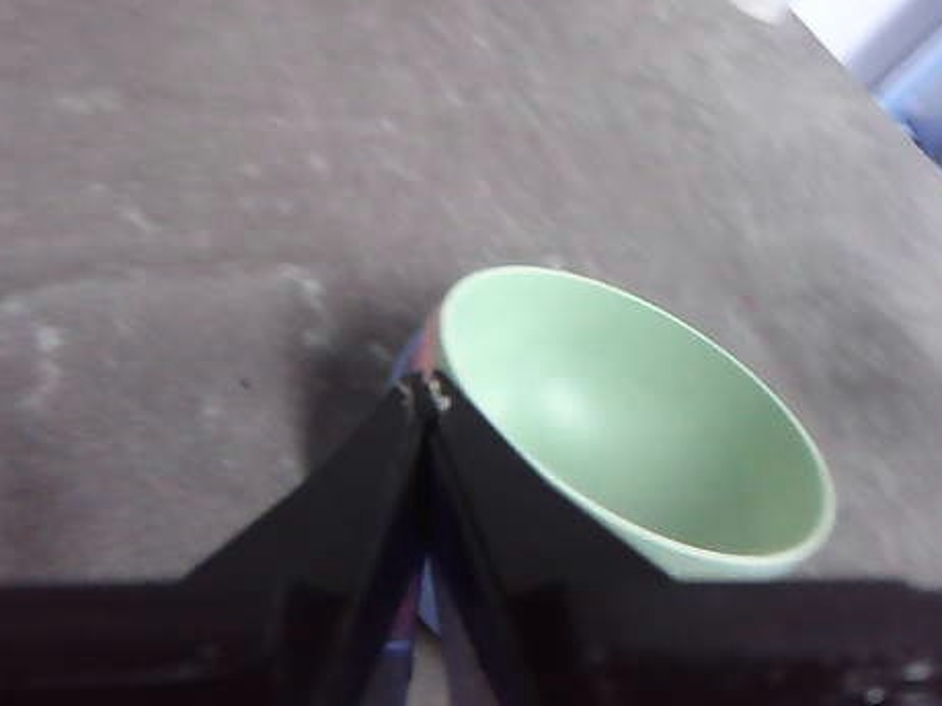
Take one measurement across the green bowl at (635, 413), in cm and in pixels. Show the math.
Actual size ~ 14.6 cm
Opposite edges: (461, 281), (811, 551)
Size in pixels = sqrt((811 - 461)**2 + (551 - 281)**2) = 442 px
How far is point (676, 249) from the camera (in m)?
0.638
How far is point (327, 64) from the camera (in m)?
0.588
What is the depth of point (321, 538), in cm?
8.6
